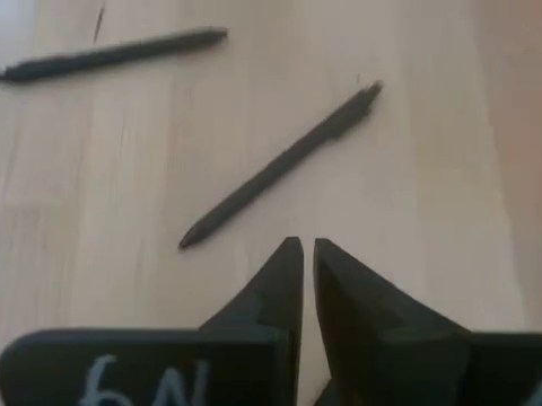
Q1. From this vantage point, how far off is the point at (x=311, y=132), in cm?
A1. Depth: 21.8 centimeters.

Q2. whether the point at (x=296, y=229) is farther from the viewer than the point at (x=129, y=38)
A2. no

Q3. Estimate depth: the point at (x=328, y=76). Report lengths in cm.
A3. About 23.0 centimeters.

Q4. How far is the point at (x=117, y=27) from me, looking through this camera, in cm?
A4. 24.1 centimeters, roughly.

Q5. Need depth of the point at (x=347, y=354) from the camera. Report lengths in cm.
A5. About 7.5 centimeters from the camera.

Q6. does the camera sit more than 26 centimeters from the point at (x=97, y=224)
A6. no

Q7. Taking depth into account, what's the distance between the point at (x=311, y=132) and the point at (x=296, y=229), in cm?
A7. That's roughly 5.9 centimeters.

